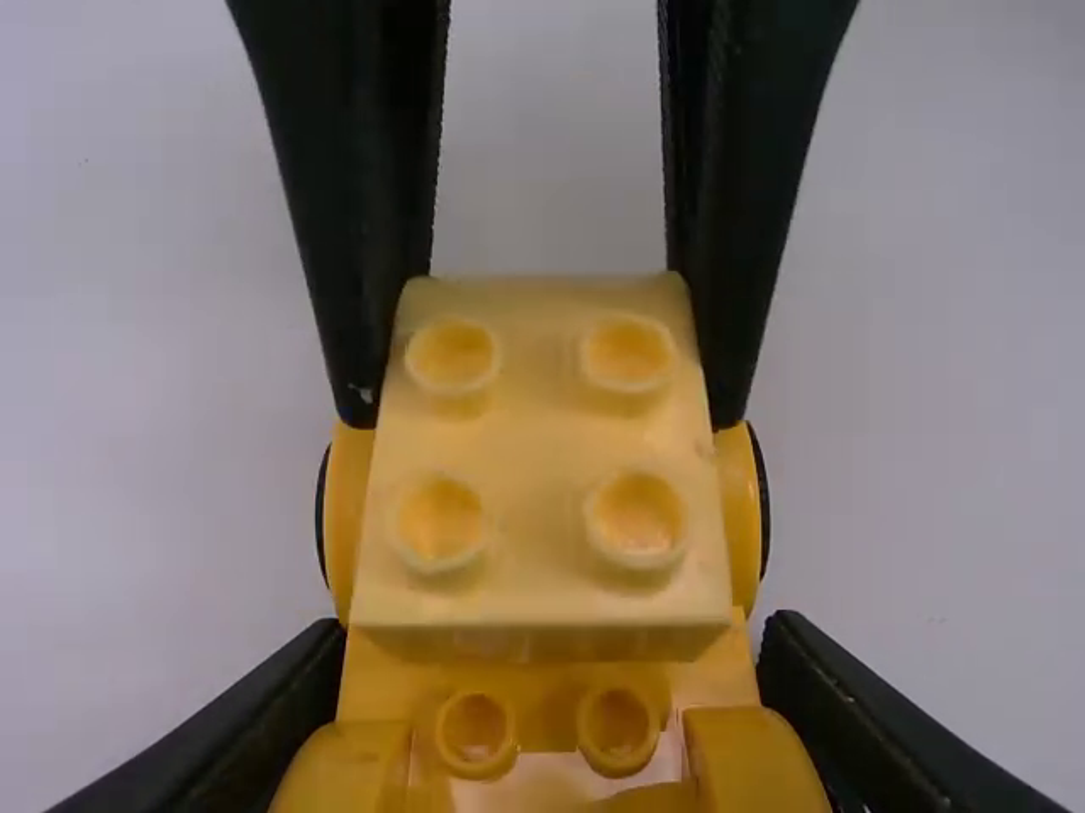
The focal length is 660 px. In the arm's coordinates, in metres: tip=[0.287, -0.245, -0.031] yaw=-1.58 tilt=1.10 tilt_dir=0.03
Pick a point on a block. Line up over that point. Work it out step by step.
Block: at (538, 466)
Going straight down, the gripper lands at: (560, 652)
Error right in the image: about 0.001 m
Error up in the image: about 0.005 m
Image right, in the arm's axes = (cos(yaw), sin(yaw)) = (cos(-1.58), sin(-1.58)) = (-0.009, -1.000)
Image up, in the arm's axes = (-sin(yaw), cos(yaw)) = (1.000, -0.009)
Move = error right * image right + error up * image up = 0.001 * (-0.009, -1.000) + 0.005 * (1.000, -0.009) = (0.005, -0.001) m
Goal = tip + move = (0.287, -0.245) + (0.005, -0.001) = (0.292, -0.246) m
Distance to move = sqrt(0.005^2 + (-0.001)^2) = 0.005 m
Lined up to begin with (within 0.02 m)? 0.005 < 0.02, so yes
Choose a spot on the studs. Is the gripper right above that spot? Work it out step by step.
Studs: at (636, 520)
Going straight down, the gripper lands at: (560, 652)
Error right in the image: about 0.011 m
Error up in the image: about 0.000 m
Image right, in the arm's axes = (cos(yaw), sin(yaw)) = (cos(-1.58), sin(-1.58)) = (-0.009, -1.000)
Image up, in the arm's axes = (-sin(yaw), cos(yaw)) = (1.000, -0.009)
Move = error right * image right + error up * image up = 0.011 * (-0.009, -1.000) + 0.000 * (1.000, -0.009) = (0.000, -0.011) m
Goal = tip + move = (0.287, -0.245) + (0.000, -0.011) = (0.287, -0.256) m
Distance to move = sqrt(0.000^2 + (-0.011)^2) = 0.011 m
Lined up (within 0.02 m)? 0.011 < 0.02, so yes
